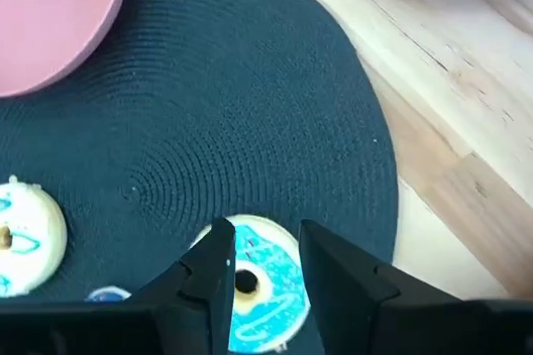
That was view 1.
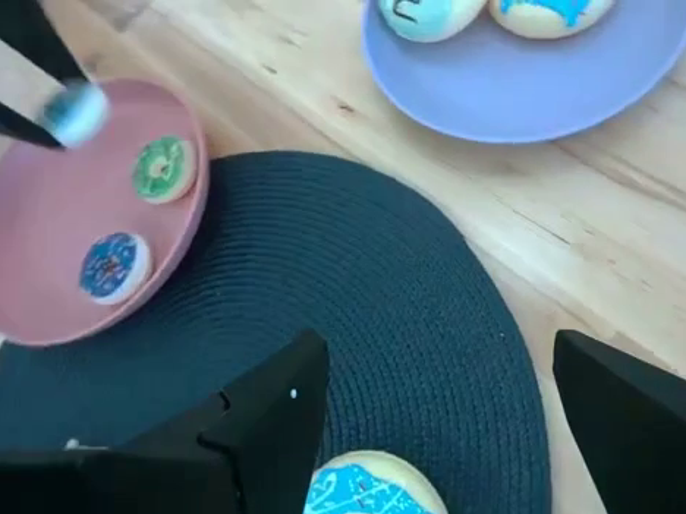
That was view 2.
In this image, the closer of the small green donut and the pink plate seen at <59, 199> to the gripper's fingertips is the small green donut.
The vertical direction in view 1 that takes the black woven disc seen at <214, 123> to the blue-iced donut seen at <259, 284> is down.
